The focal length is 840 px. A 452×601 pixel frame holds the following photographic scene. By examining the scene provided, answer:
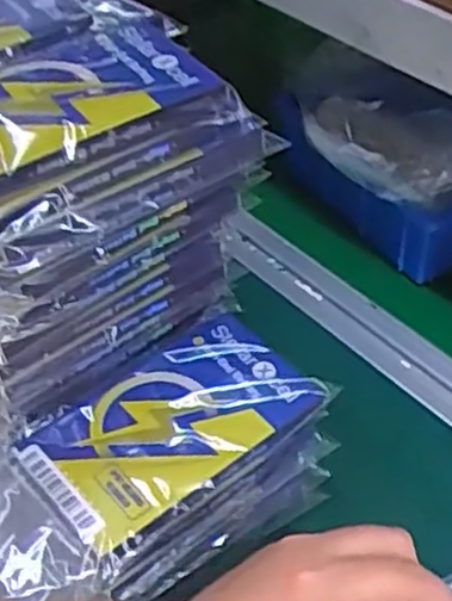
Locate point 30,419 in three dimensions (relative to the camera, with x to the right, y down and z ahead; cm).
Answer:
(-9.7, 5.9, 41.5)

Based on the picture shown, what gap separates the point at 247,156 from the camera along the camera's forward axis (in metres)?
0.398

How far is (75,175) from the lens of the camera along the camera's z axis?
356 millimetres

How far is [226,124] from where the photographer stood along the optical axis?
38.5cm

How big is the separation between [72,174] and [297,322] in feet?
0.868

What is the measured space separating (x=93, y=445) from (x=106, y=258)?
0.298ft

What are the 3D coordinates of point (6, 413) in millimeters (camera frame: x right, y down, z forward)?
(-106, 54, 404)

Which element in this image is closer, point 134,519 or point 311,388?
point 134,519

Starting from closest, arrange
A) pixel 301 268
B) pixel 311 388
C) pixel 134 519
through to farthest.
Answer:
pixel 134 519 < pixel 311 388 < pixel 301 268

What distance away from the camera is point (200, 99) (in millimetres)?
381

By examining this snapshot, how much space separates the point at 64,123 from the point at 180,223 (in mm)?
81

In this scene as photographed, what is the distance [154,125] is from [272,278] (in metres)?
0.277

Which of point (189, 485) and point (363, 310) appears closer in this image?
point (189, 485)

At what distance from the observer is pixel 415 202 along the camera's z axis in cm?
56.4

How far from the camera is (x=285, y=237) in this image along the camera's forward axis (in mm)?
651

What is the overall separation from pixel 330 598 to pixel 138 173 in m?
0.197

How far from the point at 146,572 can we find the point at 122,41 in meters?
0.260

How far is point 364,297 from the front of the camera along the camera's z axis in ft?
1.991

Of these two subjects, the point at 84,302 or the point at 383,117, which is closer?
the point at 84,302

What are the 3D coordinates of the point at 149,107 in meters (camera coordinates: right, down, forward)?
(-0.033, -0.084, 0.370)

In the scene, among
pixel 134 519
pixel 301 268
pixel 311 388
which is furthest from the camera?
pixel 301 268

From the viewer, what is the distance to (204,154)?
389 mm

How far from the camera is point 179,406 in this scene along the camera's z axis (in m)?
0.420
